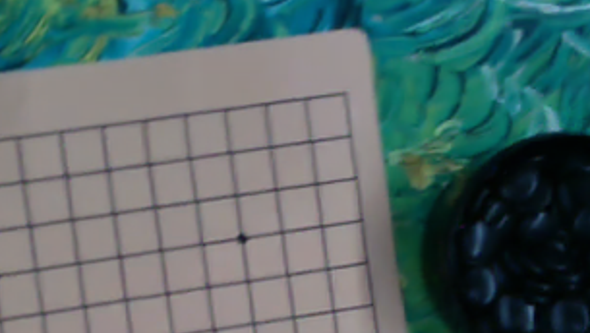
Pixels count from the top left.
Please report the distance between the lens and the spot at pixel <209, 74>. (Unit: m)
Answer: 0.485
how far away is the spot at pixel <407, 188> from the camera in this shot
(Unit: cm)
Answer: 50.3
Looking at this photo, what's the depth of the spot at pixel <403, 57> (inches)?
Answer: 20.0
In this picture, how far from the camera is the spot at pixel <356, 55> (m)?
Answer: 0.502
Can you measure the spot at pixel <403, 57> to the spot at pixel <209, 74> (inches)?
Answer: 4.3
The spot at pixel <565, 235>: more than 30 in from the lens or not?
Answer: no
